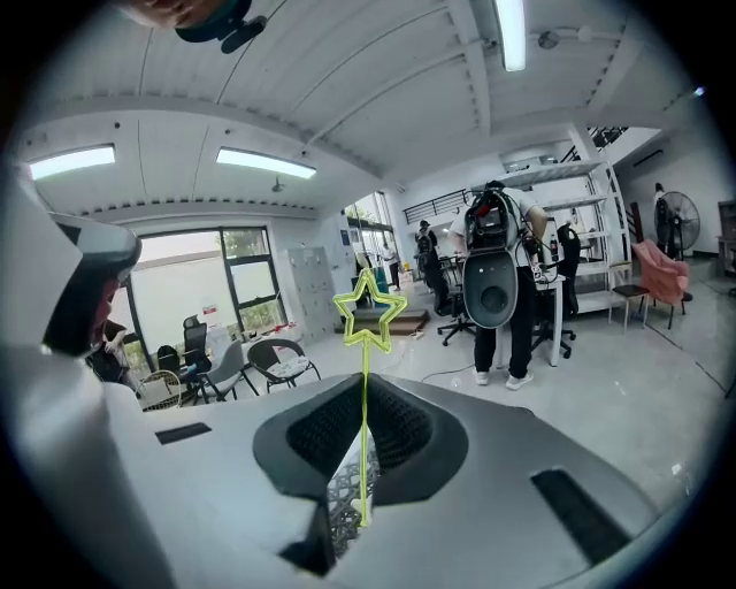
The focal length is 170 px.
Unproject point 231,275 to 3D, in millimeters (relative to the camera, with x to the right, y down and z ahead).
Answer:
(-2415, -272, 2568)

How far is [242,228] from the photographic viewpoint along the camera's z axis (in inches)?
107.75

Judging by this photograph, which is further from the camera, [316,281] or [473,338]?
[316,281]

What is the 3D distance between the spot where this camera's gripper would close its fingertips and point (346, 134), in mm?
2544

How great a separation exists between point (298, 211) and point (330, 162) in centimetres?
153.5

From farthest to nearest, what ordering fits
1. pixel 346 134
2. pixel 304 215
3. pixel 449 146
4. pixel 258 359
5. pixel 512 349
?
pixel 304 215, pixel 449 146, pixel 346 134, pixel 258 359, pixel 512 349

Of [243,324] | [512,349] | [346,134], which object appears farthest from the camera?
[243,324]

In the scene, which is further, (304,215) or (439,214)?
(439,214)

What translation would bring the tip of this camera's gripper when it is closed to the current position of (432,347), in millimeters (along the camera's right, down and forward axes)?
(762, 620, 1808)

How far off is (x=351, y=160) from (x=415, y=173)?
1.149 metres

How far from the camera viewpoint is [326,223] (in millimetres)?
4123

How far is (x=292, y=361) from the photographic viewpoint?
4.826 ft

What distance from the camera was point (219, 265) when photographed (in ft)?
7.927

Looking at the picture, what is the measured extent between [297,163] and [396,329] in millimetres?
2541

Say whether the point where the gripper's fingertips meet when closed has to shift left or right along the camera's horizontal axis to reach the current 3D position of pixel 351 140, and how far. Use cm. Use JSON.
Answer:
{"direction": "left", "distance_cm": 22.2}

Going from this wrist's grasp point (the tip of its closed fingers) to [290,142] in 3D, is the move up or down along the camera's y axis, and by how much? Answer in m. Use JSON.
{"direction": "up", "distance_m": 1.644}

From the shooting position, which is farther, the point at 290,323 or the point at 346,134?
the point at 290,323

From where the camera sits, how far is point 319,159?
2.024 metres

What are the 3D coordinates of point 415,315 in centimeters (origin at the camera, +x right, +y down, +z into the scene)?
(74.5, 39.6, 268.5)

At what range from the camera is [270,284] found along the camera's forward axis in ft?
10.327

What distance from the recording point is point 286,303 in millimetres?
3198

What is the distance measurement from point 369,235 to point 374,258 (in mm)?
755

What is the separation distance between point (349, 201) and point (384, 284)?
2.056 m

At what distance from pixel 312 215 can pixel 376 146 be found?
2159mm

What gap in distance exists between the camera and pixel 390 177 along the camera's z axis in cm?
271.2

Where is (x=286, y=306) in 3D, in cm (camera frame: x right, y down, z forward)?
(-162.2, 30.9, 321.9)

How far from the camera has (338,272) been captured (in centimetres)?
369.2
